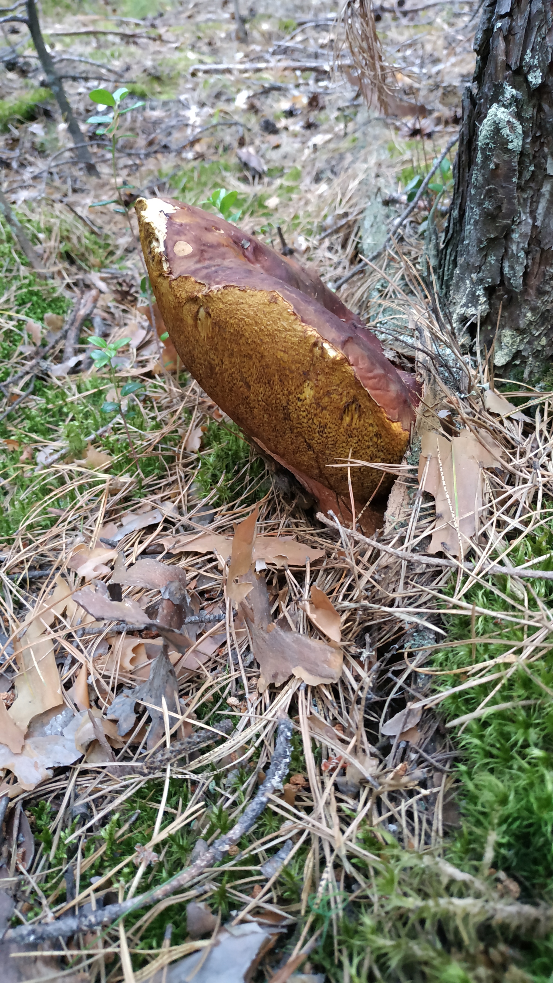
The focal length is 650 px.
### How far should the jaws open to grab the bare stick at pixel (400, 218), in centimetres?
~0.5 centimeters

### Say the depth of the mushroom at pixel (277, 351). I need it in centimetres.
~21.6 centimeters

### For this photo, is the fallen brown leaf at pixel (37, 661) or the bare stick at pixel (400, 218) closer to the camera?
the fallen brown leaf

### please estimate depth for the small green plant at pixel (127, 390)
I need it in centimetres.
~34.1 centimeters

